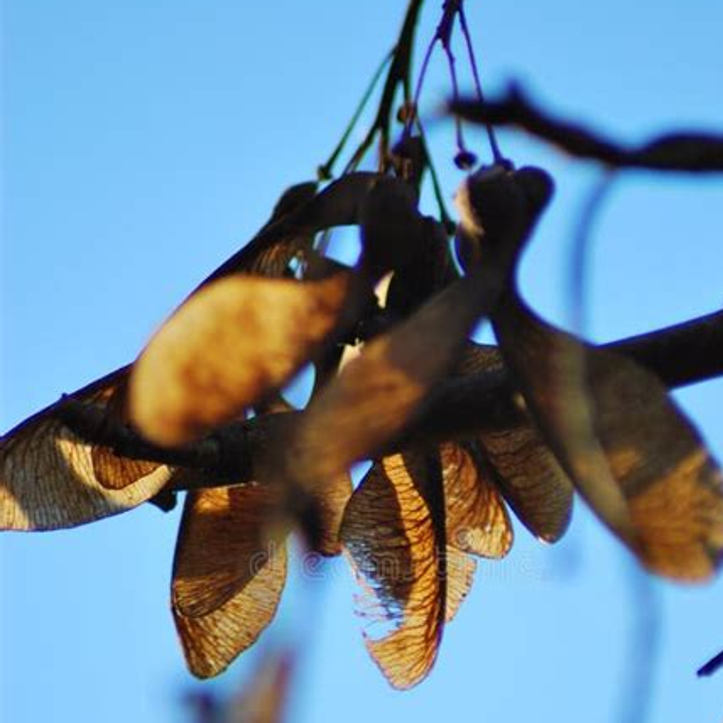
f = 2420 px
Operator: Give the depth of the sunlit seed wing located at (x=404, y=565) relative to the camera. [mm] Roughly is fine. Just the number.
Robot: 306
